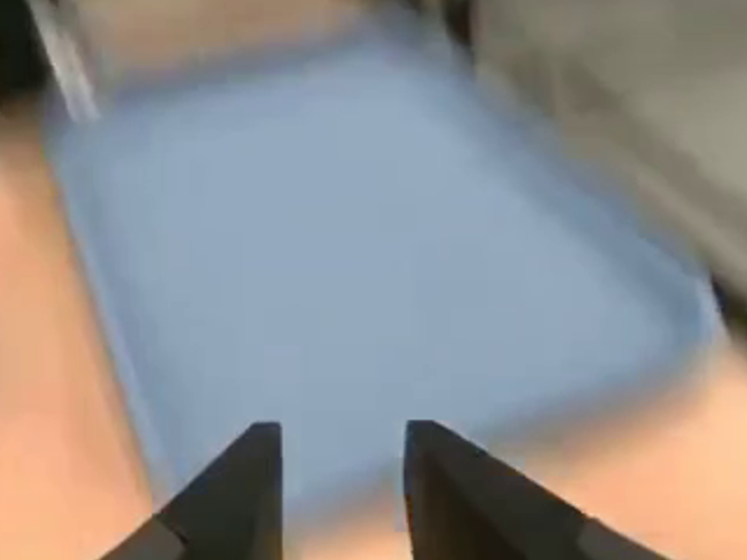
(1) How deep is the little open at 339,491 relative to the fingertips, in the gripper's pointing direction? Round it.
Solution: Roughly 22cm
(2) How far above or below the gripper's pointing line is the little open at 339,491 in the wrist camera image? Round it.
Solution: Down 16cm
